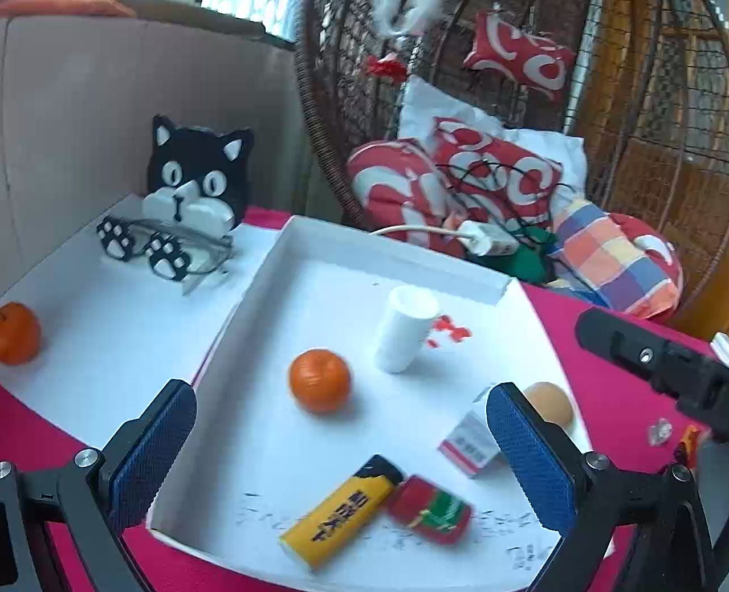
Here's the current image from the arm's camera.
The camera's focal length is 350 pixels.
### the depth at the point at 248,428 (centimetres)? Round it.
It's about 19 centimetres away.

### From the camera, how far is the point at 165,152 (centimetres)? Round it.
Depth: 28 centimetres.

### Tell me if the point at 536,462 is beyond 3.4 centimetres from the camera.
yes

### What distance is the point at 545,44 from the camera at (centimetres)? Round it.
It's 69 centimetres away.

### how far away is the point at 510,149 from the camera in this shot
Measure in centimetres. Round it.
Looks like 79 centimetres.

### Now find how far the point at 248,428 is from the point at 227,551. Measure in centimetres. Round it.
Close to 8 centimetres.

